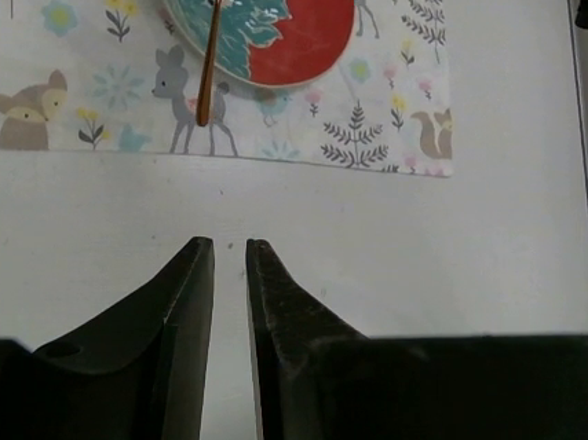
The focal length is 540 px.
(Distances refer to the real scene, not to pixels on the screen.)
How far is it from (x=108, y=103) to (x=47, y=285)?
14.7cm

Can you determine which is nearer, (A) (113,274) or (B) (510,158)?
(A) (113,274)

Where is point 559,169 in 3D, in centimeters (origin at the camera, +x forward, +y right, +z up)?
(76.5, 36.3, 7.0)

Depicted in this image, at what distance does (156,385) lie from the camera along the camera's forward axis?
0.235ft

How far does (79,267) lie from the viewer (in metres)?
0.40

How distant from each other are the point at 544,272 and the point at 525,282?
4.3 centimetres

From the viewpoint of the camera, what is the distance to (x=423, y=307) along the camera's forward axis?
59.8 centimetres

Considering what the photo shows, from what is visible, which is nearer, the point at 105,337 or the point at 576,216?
the point at 105,337

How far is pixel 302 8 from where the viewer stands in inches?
20.28

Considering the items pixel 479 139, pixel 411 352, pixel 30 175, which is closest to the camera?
pixel 411 352

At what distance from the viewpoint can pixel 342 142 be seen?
1.786ft

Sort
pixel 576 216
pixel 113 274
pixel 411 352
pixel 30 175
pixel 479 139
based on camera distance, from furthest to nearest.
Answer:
pixel 576 216 > pixel 479 139 > pixel 113 274 > pixel 30 175 > pixel 411 352

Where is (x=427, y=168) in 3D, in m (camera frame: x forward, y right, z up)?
(0.613, 0.148, 0.058)

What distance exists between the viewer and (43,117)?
0.39m

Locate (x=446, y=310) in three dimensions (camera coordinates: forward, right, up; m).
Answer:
(0.617, 0.167, -0.099)

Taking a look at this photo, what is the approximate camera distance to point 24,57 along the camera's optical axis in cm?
37.9

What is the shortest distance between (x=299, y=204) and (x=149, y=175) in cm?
15.0

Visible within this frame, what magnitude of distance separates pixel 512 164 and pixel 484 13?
0.20 metres

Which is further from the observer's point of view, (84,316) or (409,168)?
(409,168)

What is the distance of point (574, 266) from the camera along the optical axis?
76.8 cm

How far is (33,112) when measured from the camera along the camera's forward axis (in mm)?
382

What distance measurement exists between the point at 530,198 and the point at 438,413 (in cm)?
75.0

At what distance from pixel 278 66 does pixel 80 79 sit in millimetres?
178
